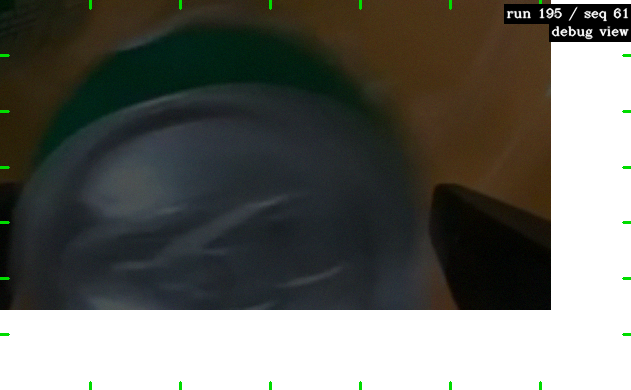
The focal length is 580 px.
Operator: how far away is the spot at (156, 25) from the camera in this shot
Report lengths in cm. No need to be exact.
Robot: 19
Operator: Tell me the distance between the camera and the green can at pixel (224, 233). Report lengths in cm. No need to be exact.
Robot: 9
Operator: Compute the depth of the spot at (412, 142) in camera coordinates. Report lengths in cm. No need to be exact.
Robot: 20
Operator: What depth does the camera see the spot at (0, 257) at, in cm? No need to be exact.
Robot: 9
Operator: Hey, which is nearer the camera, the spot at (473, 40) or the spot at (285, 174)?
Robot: spot at (285, 174)
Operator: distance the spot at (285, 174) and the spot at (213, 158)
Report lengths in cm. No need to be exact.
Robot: 1
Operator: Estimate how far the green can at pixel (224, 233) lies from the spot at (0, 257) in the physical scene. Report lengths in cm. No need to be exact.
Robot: 4
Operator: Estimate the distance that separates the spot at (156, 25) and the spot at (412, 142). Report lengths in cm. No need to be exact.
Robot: 9
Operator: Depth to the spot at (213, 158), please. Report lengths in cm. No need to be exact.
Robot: 9
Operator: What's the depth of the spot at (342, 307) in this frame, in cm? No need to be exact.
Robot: 9
